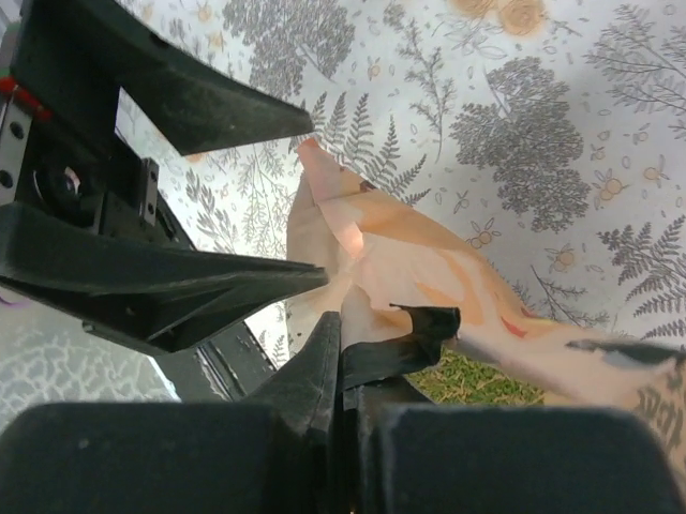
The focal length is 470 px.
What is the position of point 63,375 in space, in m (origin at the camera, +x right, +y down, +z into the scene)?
(-0.338, 0.144, 0.556)

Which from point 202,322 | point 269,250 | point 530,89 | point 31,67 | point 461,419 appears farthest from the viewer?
point 269,250

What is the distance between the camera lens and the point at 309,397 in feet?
0.257

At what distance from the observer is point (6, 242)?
12.7 centimetres

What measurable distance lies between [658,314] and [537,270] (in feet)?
0.285

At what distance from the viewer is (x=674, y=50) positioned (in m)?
0.307

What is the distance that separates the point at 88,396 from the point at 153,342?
43.3 centimetres

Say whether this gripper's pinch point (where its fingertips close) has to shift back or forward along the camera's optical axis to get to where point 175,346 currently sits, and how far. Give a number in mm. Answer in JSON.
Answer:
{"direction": "forward", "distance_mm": 59}

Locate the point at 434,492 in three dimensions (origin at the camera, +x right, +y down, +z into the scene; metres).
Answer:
(0.006, 0.015, 0.029)

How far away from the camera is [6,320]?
0.584 m

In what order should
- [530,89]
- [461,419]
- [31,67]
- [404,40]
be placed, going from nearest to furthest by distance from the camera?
[461,419] → [31,67] → [530,89] → [404,40]

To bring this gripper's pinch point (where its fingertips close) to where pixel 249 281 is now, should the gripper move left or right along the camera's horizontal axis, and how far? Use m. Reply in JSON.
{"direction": "left", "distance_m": 0.037}

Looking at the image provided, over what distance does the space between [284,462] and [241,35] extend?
17.69 inches

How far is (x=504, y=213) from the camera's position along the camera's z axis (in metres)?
0.358

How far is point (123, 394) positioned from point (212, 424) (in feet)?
1.851

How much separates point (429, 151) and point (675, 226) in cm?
18.2

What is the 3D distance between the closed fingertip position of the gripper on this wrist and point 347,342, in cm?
3.8

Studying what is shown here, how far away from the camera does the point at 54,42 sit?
0.581 ft

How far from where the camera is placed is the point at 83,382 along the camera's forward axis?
545mm

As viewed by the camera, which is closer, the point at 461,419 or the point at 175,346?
the point at 461,419

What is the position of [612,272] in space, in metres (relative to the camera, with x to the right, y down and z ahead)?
(0.197, 0.011, 0.336)

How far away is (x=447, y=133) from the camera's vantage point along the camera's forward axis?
36.7cm

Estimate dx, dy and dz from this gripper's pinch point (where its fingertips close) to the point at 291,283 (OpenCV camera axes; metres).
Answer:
(-0.022, -0.009, 0.048)

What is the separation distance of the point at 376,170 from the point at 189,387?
0.298m

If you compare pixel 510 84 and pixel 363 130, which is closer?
pixel 510 84

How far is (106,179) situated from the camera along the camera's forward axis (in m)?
0.208

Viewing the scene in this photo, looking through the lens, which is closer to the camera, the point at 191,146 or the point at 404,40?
the point at 191,146
